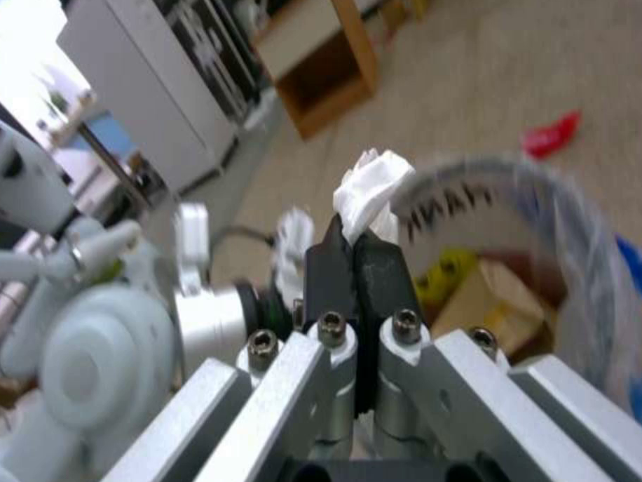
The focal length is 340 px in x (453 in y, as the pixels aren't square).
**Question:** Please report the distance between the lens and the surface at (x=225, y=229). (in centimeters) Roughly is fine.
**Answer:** 170 cm

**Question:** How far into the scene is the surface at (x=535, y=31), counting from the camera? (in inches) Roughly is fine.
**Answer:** 43 in

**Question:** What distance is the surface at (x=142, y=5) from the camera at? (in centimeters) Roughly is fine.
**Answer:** 194 cm

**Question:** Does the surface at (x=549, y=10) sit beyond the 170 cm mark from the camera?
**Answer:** no

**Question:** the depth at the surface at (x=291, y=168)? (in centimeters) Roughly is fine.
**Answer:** 164 cm

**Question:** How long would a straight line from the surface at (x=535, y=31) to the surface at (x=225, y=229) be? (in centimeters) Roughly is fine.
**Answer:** 139 cm

